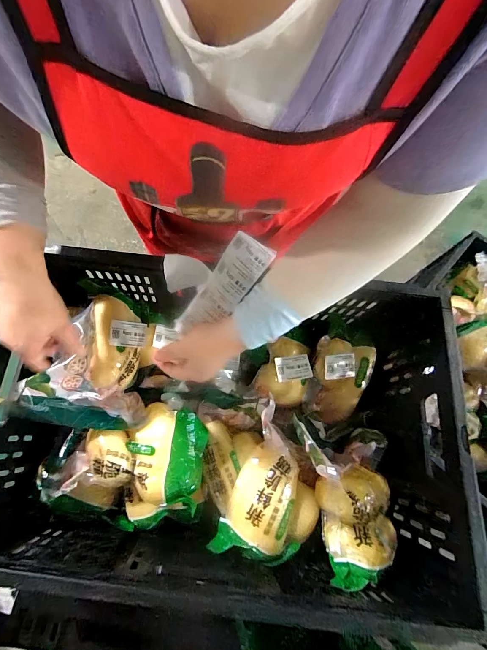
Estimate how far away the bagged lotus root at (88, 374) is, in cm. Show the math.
Edges: (10, 407), (144, 407)
True span ≈ 20.5 cm
Span in the image = 144 - 10 = 134 px
Focal length ≈ 300 px
Distance from the camera = focal length × true span / span in the image = 300 × 20.5 / 134 = 45.9 cm
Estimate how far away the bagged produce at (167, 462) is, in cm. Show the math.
Edges: (152, 403), (152, 515)
True span ≈ 16.5 cm
Span in the image = 515 - 403 = 112 px
Distance from the camera = focal length × true span / span in the image = 300 × 16.5 / 112 = 44.2 cm
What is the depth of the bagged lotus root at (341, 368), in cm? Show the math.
Edges: (358, 331), (317, 420)
True span ≈ 16.8 cm
Span in the image = √((358 - 317)² + (420 - 331)²) = 98 px
Distance from the camera = focal length × true span / span in the image = 300 × 16.8 / 98 = 51.4 cm
